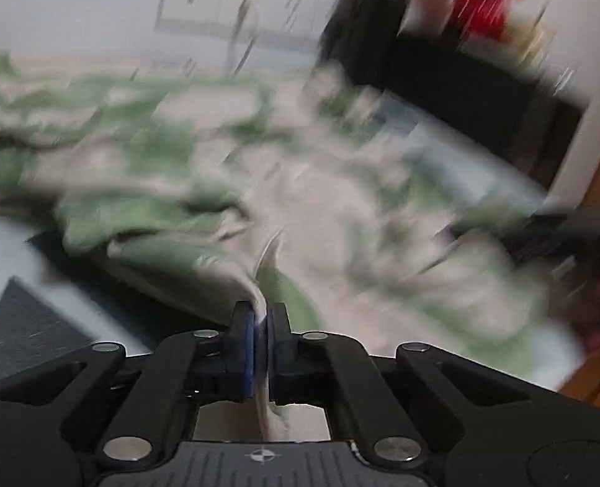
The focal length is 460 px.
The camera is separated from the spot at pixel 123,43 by 56cm.
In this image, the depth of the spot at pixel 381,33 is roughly 68cm.
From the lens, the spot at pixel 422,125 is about 72cm away.
